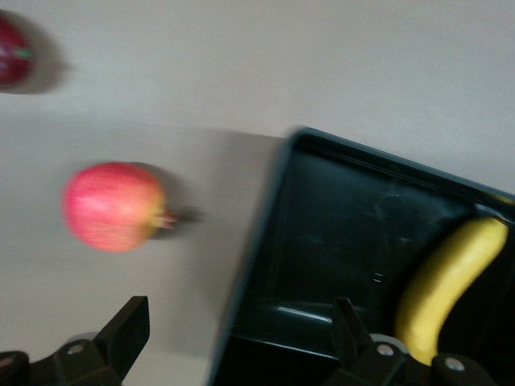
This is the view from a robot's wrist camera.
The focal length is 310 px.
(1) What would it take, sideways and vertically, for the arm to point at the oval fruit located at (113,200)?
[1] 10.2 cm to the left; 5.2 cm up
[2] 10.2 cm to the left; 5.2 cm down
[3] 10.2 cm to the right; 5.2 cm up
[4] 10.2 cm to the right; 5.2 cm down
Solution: [1] 10.2 cm to the left; 5.2 cm up
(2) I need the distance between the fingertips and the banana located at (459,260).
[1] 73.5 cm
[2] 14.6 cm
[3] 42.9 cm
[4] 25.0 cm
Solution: [4] 25.0 cm
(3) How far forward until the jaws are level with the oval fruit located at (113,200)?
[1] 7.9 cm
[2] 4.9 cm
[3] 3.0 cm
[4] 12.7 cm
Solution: [1] 7.9 cm
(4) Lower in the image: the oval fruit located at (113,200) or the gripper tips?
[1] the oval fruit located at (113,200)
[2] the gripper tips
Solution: [2] the gripper tips
